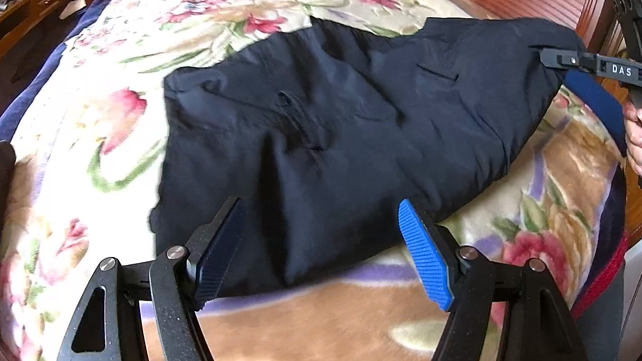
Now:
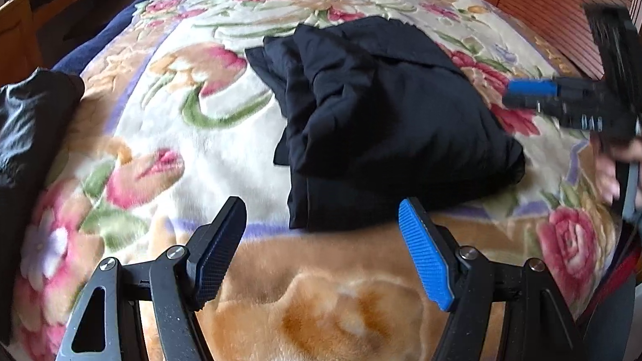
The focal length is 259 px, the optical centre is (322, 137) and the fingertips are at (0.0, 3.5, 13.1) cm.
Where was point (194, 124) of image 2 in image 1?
[97, 188]
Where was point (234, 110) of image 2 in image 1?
[129, 170]
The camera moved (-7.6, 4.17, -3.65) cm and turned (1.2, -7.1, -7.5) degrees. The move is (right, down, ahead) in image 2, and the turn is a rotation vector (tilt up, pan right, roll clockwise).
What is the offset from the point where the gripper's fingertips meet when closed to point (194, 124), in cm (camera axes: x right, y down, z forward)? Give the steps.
Same point in image 1: (97, 188)
Lens distortion: too large to triangulate
Depth by eye ≈ 24.3 cm
Right of the camera ≈ -13.1 cm
Down from the camera ≈ -1.4 cm
From the fingertips = (right, down, depth) - fingertips = (-13.1, -1.4, 24.3) - (0.0, 3.5, 13.1) = (-13.1, -4.9, 11.2) cm
Would closing now pinch that exact spot? no
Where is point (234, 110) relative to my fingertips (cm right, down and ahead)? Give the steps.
Same point in image 1: (129, 170)
Lens distortion: too large to triangulate
Depth by eye ≈ 26.1 cm
Right of the camera ≈ -9.2 cm
Down from the camera ≈ -2.8 cm
From the fingertips = (right, down, depth) - fingertips = (-9.2, -2.8, 26.1) - (0.0, 3.5, 13.1) = (-9.2, -6.3, 13.0) cm
Would closing now pinch that exact spot? no
